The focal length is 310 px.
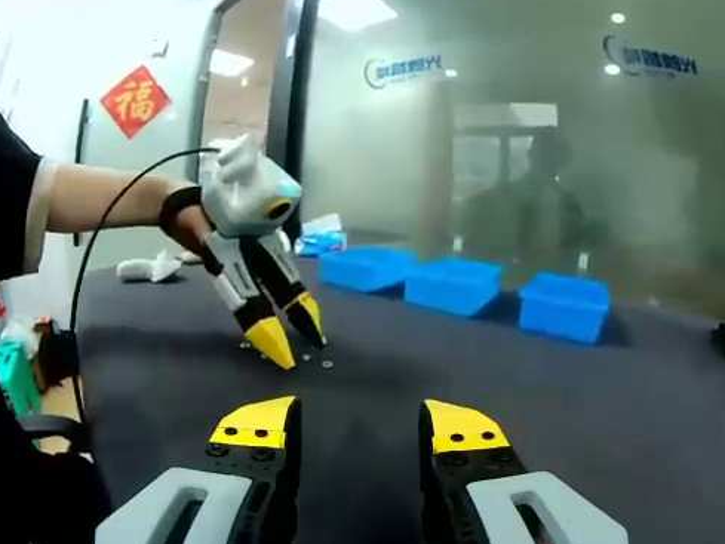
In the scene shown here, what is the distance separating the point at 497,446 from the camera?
7.3 cm

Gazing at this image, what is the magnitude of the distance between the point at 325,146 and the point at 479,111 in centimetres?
49.2

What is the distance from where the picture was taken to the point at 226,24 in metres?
1.37

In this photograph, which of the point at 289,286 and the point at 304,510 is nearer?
the point at 304,510

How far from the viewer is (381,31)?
0.72 m

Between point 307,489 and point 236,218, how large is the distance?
208 millimetres

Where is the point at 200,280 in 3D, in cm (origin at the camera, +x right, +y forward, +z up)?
(-29.9, 52.8, -1.9)

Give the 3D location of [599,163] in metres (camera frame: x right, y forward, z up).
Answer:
(0.468, 0.462, 0.205)

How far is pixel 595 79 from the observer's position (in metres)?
0.42

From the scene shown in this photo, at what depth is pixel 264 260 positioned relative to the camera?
0.981 ft

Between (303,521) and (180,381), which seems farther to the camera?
(180,381)

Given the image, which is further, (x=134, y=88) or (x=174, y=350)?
(x=134, y=88)

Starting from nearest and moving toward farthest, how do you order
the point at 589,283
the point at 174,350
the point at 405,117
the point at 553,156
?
the point at 174,350 < the point at 589,283 < the point at 553,156 < the point at 405,117

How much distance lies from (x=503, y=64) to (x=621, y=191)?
37.9 cm

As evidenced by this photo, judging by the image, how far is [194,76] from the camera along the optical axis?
4.649 ft

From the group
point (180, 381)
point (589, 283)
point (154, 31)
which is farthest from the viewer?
point (154, 31)

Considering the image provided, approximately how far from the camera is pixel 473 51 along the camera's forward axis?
57.5 centimetres

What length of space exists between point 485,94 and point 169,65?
5.753ft

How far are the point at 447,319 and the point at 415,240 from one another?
1.264 ft

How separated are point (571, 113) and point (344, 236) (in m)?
0.63

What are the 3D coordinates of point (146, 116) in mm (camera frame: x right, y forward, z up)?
(-1208, 1281, 847)

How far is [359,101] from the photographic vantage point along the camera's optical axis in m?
0.81

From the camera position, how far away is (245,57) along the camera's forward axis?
4.126ft
